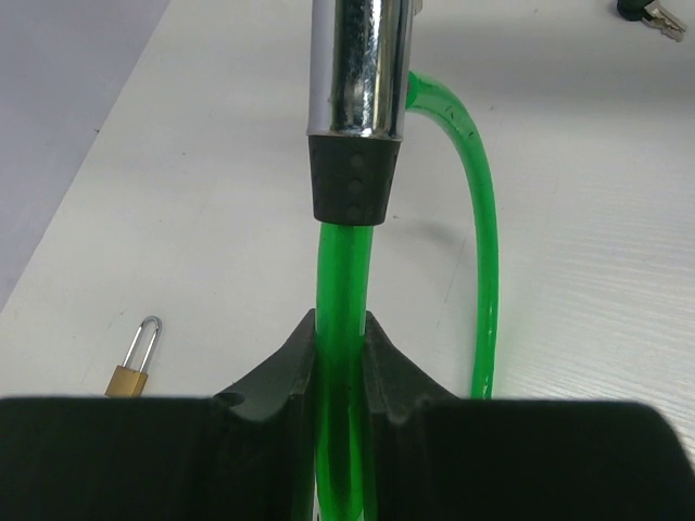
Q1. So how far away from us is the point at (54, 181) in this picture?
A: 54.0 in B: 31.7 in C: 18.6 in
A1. C

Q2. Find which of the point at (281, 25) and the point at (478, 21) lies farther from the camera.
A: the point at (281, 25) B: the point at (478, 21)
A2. A

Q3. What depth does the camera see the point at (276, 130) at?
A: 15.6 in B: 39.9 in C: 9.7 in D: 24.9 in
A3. A

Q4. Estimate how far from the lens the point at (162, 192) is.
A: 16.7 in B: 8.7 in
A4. A

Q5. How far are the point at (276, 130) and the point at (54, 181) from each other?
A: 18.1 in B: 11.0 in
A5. B

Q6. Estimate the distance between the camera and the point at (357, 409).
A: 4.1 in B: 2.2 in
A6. A

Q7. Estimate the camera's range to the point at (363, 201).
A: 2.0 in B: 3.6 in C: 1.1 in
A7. B

